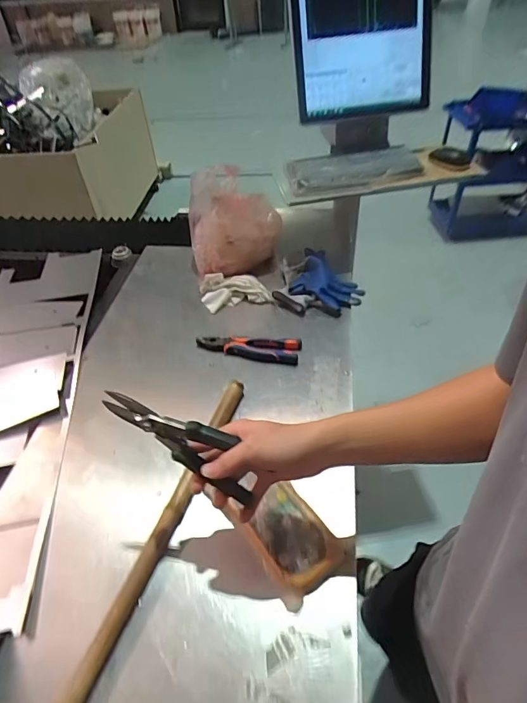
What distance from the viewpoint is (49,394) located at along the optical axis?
0.72 metres

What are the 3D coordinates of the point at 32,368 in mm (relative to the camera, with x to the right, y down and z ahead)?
(-407, 30, 769)

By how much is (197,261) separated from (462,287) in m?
1.69

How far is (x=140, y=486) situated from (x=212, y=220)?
560 millimetres

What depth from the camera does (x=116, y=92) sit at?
2113mm

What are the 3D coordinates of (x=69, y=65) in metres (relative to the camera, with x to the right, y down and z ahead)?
(-0.829, -1.222, 1.863)

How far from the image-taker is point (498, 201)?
2.23m

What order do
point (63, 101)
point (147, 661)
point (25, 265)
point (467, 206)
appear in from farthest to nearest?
1. point (467, 206)
2. point (63, 101)
3. point (25, 265)
4. point (147, 661)

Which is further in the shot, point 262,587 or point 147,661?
point 262,587

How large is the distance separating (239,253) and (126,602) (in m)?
0.66

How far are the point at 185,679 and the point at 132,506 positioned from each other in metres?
0.22

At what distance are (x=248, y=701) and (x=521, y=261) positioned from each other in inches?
89.95

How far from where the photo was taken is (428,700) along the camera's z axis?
25.81 inches

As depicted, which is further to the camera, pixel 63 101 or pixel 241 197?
pixel 63 101

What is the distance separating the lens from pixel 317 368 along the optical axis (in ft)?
2.50

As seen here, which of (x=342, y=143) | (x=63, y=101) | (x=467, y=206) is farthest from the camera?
(x=467, y=206)

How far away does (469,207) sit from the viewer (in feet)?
7.28

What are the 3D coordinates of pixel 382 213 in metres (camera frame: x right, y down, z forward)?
(0.558, -0.644, 2.039)

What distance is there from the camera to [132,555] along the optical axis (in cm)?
55.5

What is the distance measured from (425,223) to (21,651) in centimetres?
217.2

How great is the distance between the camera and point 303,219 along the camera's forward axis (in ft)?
3.84

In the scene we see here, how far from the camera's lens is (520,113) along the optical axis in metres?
1.93

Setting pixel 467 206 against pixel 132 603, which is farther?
pixel 467 206
